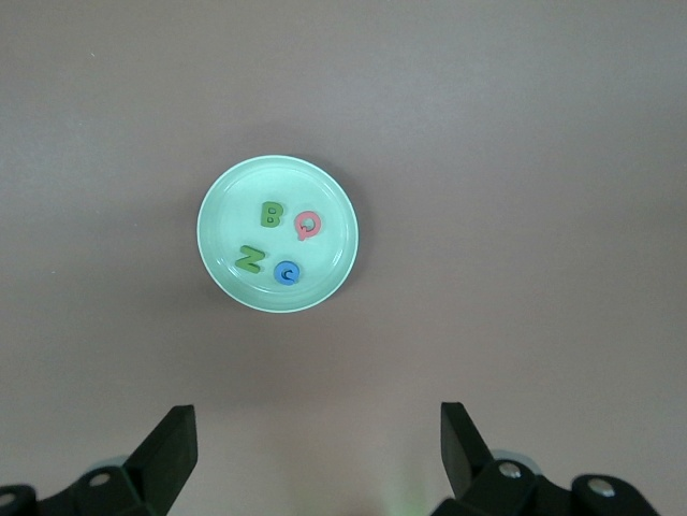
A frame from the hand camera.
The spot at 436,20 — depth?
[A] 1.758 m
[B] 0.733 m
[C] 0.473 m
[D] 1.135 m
[C] 0.473 m
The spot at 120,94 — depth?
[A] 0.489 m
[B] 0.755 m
[A] 0.489 m
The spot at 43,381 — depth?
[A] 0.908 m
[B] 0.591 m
[B] 0.591 m
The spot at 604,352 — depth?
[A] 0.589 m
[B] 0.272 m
[A] 0.589 m
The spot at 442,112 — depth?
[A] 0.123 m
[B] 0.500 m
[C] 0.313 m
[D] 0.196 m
[B] 0.500 m
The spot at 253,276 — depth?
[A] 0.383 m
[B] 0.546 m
[B] 0.546 m
